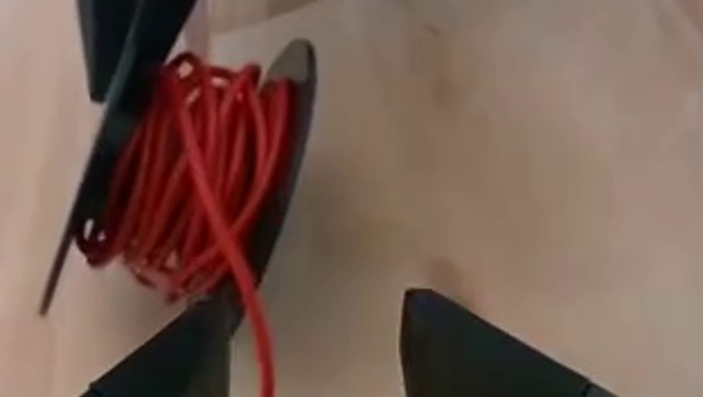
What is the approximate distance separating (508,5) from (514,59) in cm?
2.1

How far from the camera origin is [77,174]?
0.204 m

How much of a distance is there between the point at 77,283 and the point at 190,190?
0.232ft

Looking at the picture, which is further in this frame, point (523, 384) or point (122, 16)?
point (122, 16)

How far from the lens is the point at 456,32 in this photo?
0.199 metres

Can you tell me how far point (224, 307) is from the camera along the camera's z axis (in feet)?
0.322

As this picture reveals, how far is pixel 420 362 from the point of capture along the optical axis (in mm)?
95

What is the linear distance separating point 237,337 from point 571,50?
10.6 centimetres

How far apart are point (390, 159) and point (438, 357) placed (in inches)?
3.77

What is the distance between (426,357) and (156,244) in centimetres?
5.9

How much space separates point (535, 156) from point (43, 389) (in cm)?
12.5

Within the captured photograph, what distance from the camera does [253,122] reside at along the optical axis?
133 millimetres

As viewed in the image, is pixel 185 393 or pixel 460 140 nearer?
pixel 185 393

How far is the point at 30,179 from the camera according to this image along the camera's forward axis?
0.208 m

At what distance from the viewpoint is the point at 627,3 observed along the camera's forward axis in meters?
0.190

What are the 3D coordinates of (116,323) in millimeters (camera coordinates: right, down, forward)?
(-57, 30, 170)

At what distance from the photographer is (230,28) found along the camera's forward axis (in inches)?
8.87

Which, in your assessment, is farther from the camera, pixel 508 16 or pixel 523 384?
pixel 508 16

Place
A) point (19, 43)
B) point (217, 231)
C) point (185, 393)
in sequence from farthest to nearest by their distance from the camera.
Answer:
point (19, 43)
point (217, 231)
point (185, 393)

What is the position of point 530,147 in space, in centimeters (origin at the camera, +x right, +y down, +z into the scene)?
(4.0, -1.1, 17.2)

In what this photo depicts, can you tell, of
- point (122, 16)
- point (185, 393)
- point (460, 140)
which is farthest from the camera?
point (460, 140)

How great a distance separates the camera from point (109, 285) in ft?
0.583

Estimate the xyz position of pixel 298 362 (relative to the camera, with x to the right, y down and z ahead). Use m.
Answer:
(-0.012, 0.034, 0.154)
